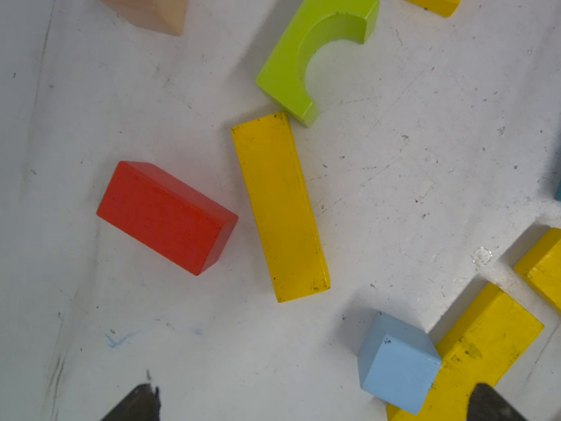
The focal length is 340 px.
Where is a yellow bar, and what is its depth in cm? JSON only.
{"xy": [262, 137], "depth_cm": 17.5}
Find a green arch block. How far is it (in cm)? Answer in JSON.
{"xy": [336, 14], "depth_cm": 15.6}
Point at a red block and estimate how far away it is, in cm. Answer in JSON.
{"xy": [153, 207], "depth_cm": 16.8}
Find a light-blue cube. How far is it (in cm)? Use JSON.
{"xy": [401, 362], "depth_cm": 16.6}
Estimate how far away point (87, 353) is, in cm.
20.8
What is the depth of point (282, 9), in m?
0.18
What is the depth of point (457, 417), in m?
0.18
